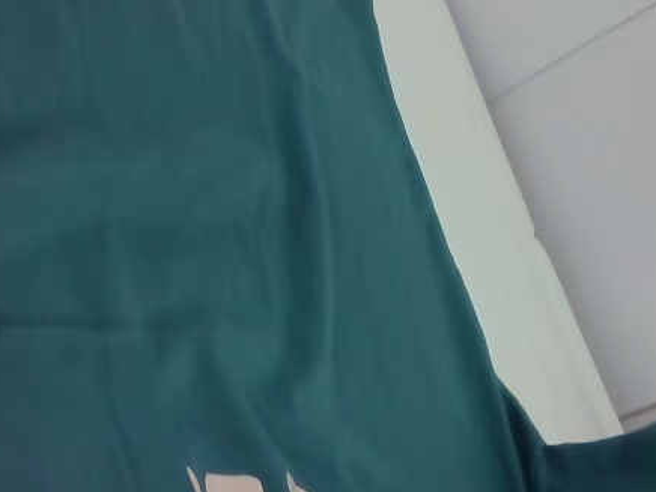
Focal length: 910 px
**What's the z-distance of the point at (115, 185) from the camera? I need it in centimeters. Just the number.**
35.0

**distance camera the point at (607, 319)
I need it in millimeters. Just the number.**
932

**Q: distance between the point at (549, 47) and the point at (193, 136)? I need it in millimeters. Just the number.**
692

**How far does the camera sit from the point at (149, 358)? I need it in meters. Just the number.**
0.320

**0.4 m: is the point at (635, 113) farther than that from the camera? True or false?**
True

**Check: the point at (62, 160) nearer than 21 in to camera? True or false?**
True

